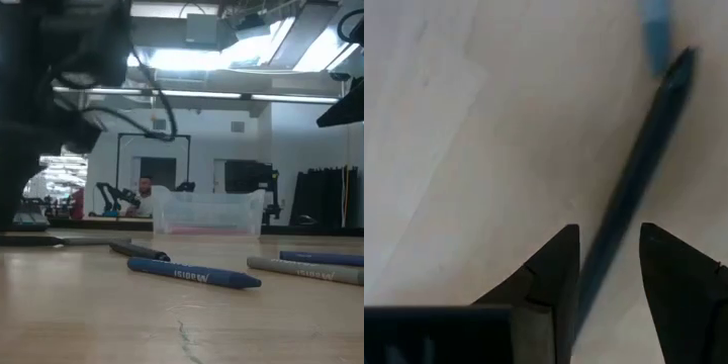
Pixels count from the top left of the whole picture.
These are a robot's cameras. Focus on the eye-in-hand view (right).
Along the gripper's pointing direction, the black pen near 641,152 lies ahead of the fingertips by 2.3 centimeters.
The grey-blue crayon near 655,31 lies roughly 7.1 centimeters from the fingertips.
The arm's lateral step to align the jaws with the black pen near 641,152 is 1.3 centimeters to the right.
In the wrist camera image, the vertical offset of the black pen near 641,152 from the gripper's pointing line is 2.5 centimeters up.
